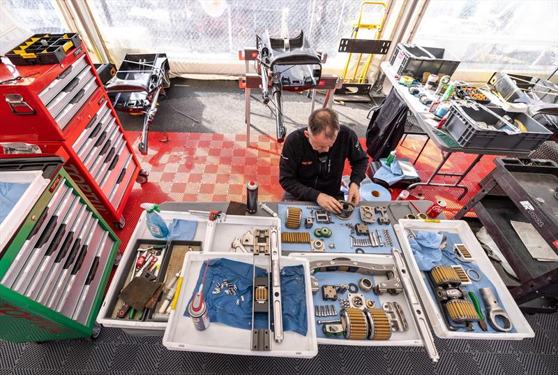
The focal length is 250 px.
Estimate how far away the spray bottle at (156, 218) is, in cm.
155.0
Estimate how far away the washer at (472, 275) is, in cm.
152.4
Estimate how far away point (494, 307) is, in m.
1.37
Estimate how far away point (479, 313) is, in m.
1.37
